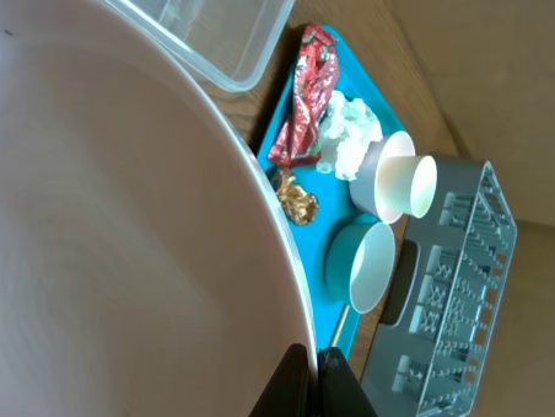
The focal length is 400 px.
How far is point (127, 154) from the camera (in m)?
0.114
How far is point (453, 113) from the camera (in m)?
0.728
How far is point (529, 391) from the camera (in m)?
1.007
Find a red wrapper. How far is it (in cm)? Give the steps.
Position in the image: (317, 71)
Edges: (291, 166), (329, 34)
Size in pixels = sqrt((329 - 291)**2 + (166 - 34)**2) = 137 px
True size ~ 12.9 cm
Depth = focal length * true size / size in pixels = 400 * 12.9 / 137 = 37.7 cm
